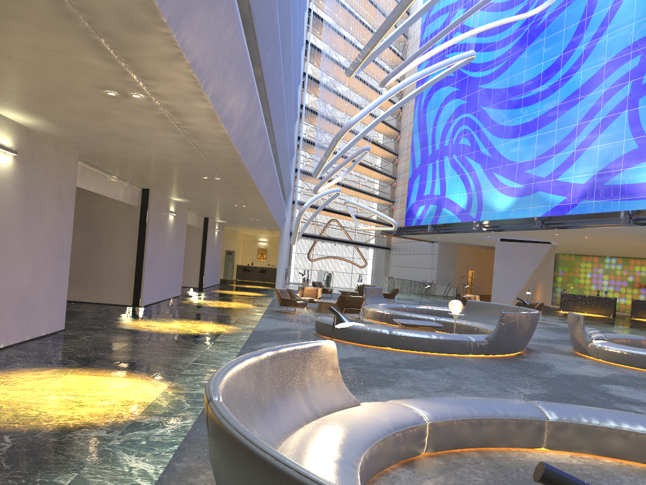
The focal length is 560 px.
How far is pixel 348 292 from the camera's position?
2755cm

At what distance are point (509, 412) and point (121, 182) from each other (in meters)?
11.8

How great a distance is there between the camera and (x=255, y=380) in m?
4.07

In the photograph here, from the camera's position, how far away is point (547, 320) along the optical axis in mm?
24527

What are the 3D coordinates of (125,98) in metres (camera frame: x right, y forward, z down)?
(-2.34, 6.63, -1.93)

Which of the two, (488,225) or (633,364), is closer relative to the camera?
(633,364)

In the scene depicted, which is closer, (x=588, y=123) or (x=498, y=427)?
(x=498, y=427)

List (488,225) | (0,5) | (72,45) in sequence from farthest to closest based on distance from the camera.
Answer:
(488,225) > (72,45) > (0,5)

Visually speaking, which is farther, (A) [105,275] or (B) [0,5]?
(A) [105,275]

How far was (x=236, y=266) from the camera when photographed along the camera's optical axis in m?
39.5

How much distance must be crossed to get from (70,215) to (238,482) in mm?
9686

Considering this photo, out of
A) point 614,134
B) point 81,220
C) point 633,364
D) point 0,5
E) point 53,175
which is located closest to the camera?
point 0,5

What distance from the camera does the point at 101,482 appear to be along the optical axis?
13.3 ft

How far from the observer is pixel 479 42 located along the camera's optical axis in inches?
1385

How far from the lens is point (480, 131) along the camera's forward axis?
113ft

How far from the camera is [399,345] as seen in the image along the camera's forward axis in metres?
11.6

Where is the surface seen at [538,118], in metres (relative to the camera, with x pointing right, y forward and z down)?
(11.37, 29.50, -7.55)

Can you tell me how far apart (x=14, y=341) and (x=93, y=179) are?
4879mm

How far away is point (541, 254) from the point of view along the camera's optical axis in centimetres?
3329

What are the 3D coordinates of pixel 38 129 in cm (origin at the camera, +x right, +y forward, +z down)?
(-451, 887, -210)

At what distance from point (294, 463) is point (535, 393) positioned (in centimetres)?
738

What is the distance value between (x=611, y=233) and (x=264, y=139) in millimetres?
21100

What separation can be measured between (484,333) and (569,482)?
13796mm
